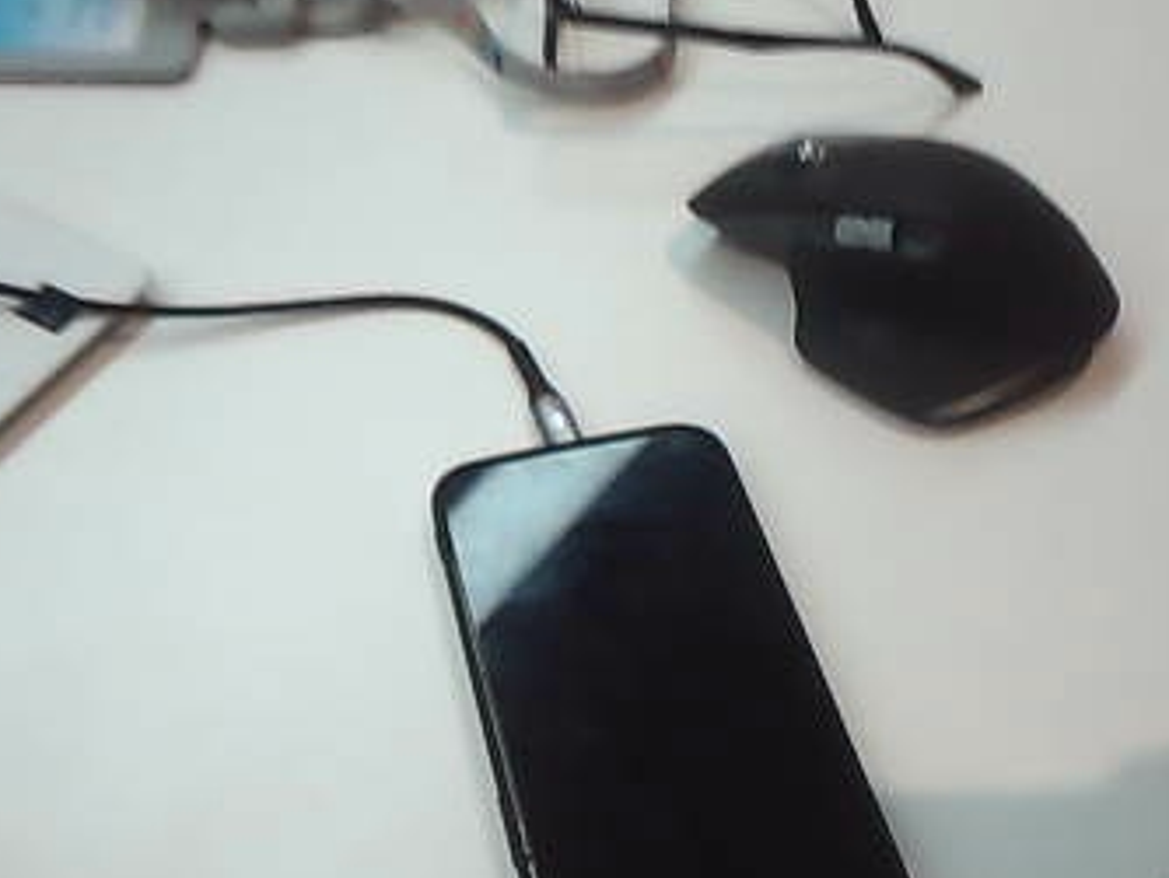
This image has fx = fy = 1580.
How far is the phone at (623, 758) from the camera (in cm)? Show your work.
True size ~ 8.2 cm
Edges: (499, 792), (834, 703)
Size in the image = sqrt((834 - 499)**2 + (792 - 703)**2) = 347 px
Depth = focal length * true size / size in the image = 1580 * 8.2 / 347 = 37.3 cm
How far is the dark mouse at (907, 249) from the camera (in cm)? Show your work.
True size ~ 9.6 cm
Edges: (823, 137), (1021, 399)
Size in the image = sqrt((1021 - 823)**2 + (399 - 137)**2) = 328 px
Depth = focal length * true size / size in the image = 1580 * 9.6 / 328 = 46.2 cm
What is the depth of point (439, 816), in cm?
37.0
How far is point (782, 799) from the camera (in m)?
0.360
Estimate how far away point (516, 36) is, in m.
0.550
